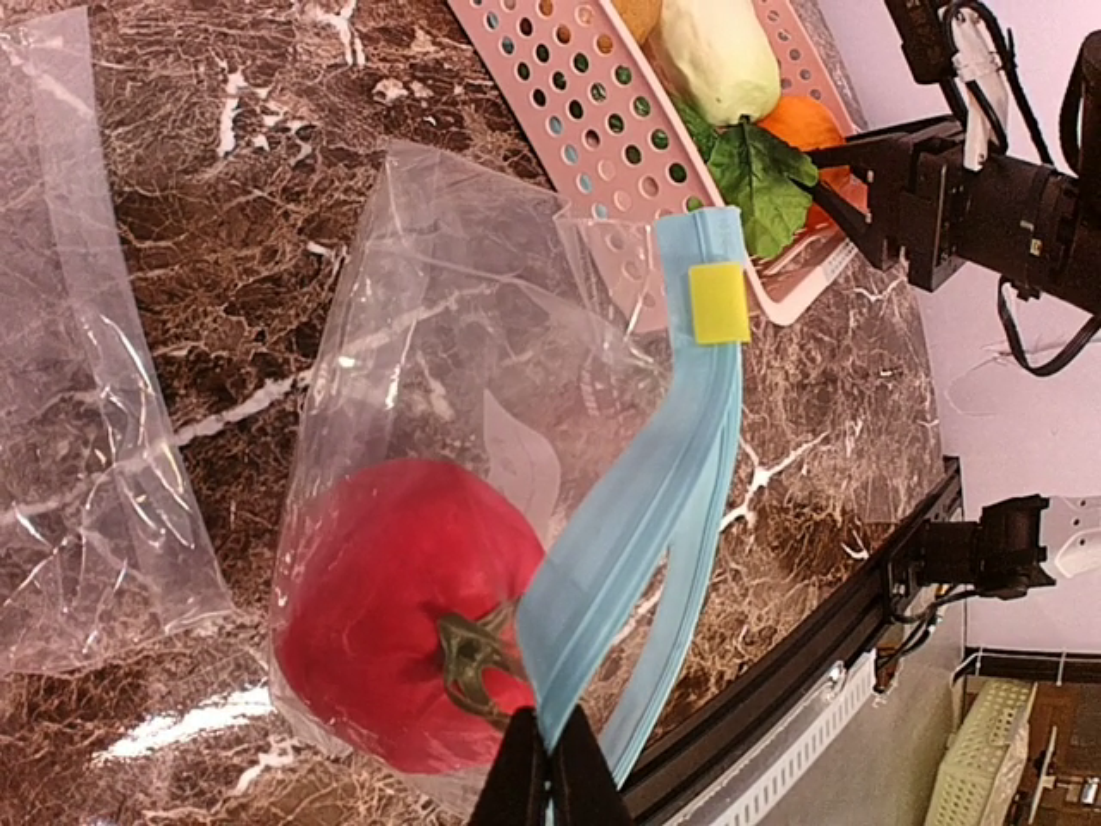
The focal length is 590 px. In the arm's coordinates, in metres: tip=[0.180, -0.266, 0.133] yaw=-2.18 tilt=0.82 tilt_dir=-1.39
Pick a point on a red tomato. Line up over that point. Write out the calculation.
Red tomato: pixel (396, 637)
Where the gripper would land: (448, 675)
Gap right in the image ≈ -0.010 m
Gap up in the image ≈ 0.009 m
Image right, in the arm's axes = (cos(yaw), sin(yaw)) = (cos(-2.18), sin(-2.18)) = (-0.572, -0.820)
Image up, in the arm's axes = (-sin(yaw), cos(yaw)) = (0.820, -0.572)
Move = gap right × image right + gap up × image up = -0.010 × (-0.572, -0.820) + 0.009 × (0.820, -0.572) = (0.013, 0.003) m
Goal = tip + move = (0.180, -0.266) + (0.013, 0.003) = (0.193, -0.263) m
Length of the move = √(0.013² + 0.003²) = 0.013 m
Lined up to begin with (within 0.02 m)? 0.013 < 0.02, so yes
